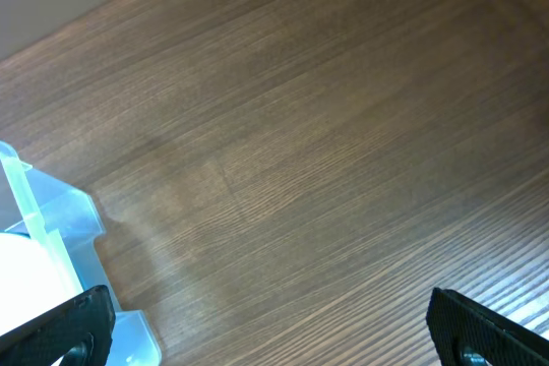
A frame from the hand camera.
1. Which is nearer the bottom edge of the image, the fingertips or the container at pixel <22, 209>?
The fingertips are closer to the bottom edge than the container at pixel <22, 209>.
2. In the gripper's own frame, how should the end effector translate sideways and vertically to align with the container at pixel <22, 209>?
Move 21.5 cm left and 6.4 cm down.
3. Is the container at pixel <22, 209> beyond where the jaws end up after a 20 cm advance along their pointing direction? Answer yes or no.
no
